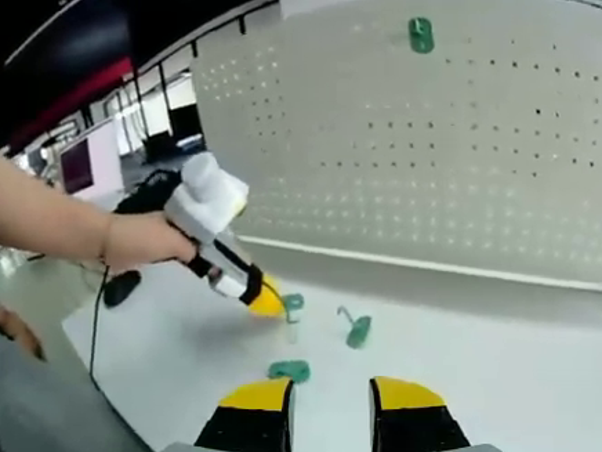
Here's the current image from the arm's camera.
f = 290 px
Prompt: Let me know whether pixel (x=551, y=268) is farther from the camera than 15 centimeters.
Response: Yep.

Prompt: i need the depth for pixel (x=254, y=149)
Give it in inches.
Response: About 18 inches.

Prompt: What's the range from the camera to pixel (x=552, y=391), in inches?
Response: About 7 inches.

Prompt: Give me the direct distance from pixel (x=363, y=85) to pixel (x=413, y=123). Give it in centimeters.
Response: About 8 centimeters.

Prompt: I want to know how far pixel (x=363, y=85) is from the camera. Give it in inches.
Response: About 13 inches.

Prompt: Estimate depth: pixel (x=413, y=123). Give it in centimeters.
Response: About 32 centimeters.

